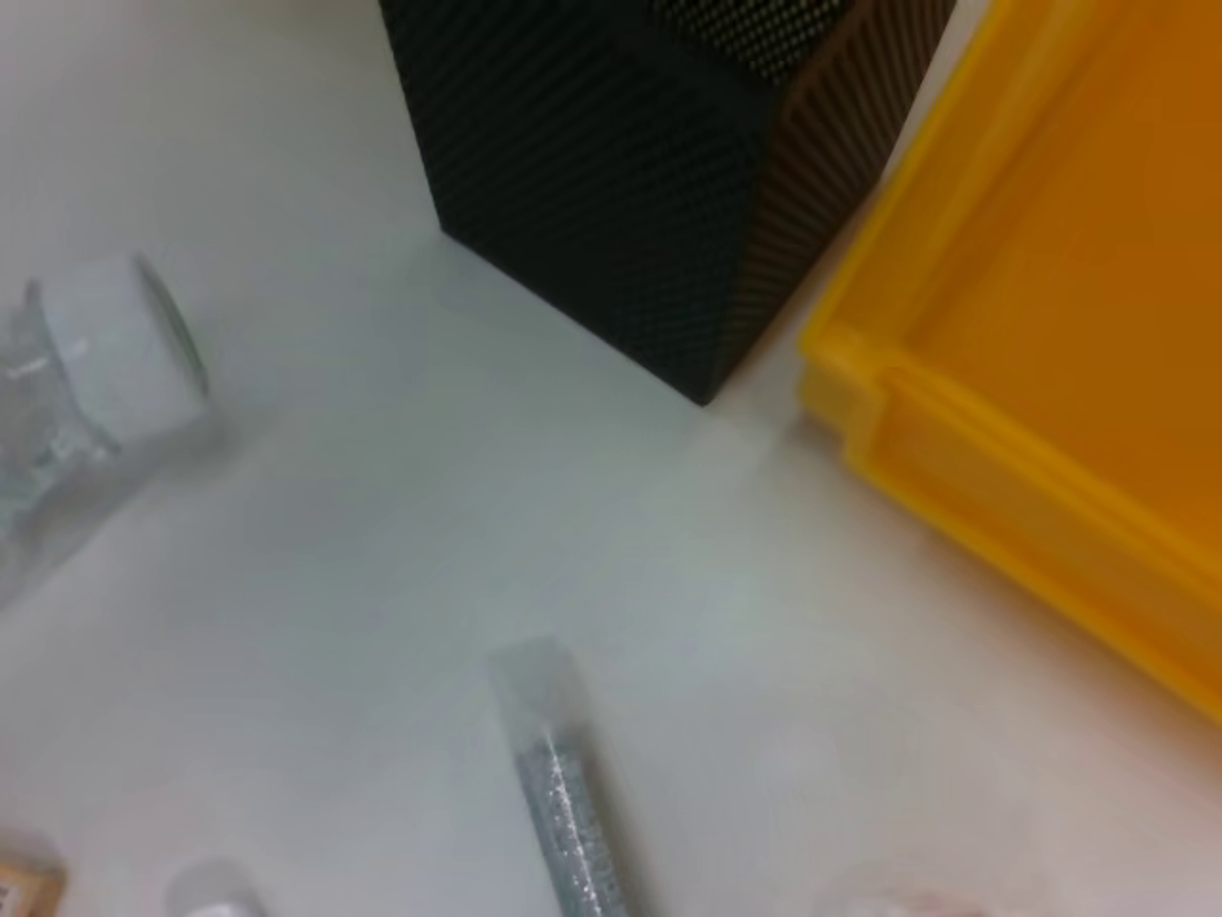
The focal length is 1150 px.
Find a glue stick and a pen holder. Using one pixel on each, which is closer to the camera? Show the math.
Glue stick: pixel (564, 801), depth ≈ 21.3 cm
Pen holder: pixel (650, 153), depth ≈ 16.9 cm
Depths: 16.9 < 21.3
Answer: pen holder
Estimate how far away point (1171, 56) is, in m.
0.26
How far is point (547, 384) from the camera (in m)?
0.24
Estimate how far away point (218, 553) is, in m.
0.23
